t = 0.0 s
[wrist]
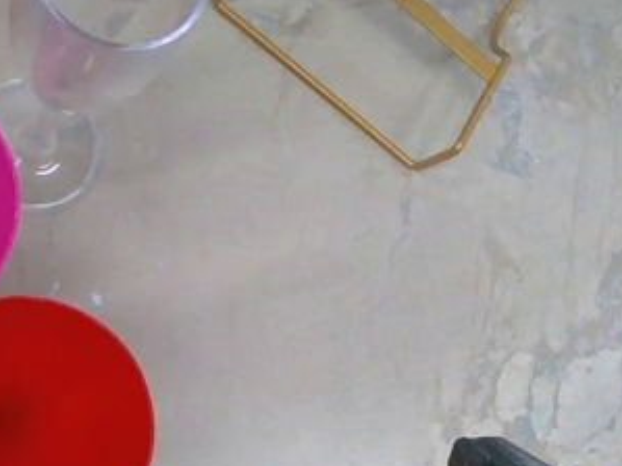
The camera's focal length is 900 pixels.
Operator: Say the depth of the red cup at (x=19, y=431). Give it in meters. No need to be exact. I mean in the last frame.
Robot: 0.27 m
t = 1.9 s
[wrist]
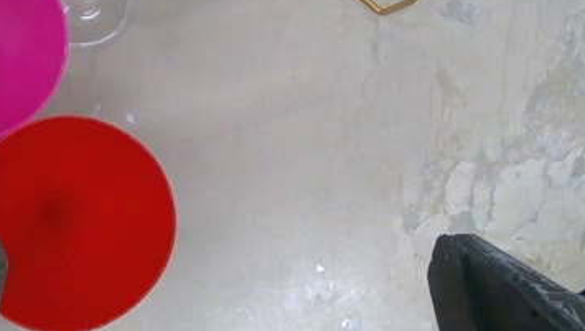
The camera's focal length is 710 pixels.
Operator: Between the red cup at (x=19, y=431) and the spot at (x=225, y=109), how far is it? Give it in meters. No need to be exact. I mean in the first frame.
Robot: 0.26 m
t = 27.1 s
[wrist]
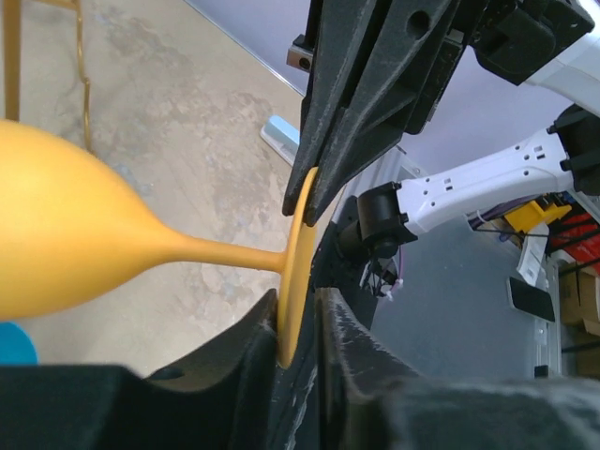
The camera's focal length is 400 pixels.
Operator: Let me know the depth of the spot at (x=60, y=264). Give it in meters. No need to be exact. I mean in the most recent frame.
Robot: 0.13 m
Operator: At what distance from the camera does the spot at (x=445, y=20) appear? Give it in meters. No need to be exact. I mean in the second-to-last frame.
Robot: 0.55 m
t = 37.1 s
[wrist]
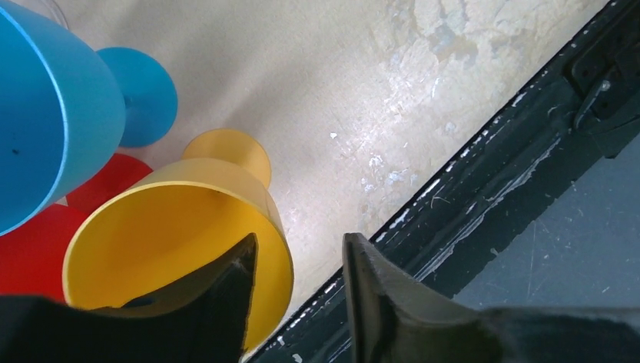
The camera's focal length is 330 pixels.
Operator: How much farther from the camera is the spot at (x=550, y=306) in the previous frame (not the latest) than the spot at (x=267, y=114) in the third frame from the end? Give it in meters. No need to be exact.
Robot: 0.37 m
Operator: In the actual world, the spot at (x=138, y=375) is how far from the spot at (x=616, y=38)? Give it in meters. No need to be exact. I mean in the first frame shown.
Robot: 0.46 m
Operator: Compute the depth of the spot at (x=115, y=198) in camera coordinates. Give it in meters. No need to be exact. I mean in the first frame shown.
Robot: 0.46 m
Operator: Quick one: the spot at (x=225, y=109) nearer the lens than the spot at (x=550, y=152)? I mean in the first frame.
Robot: yes
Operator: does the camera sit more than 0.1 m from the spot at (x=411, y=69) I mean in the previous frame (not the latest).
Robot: yes
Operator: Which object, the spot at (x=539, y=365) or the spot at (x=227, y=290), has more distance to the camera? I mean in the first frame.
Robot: the spot at (x=539, y=365)
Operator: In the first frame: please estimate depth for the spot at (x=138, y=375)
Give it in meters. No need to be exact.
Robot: 0.28 m
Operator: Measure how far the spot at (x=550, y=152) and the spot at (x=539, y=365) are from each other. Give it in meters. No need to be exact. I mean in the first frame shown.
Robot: 0.13 m
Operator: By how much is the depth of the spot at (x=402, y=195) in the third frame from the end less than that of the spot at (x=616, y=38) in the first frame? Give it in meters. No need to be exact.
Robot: 0.09 m
